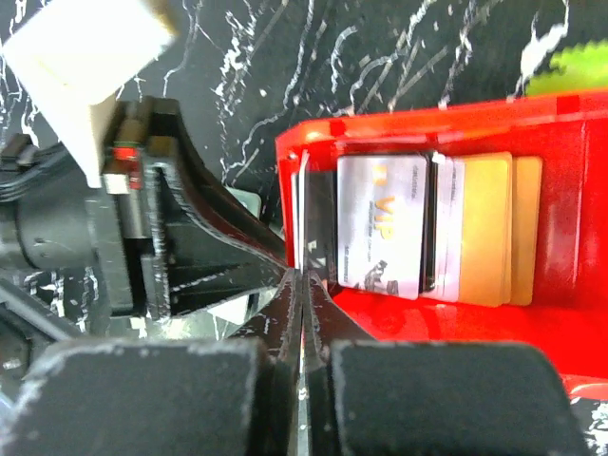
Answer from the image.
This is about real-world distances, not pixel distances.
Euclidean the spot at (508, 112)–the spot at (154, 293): 178 millimeters
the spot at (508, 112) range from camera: 140 millimeters
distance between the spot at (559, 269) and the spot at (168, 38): 226 millimeters
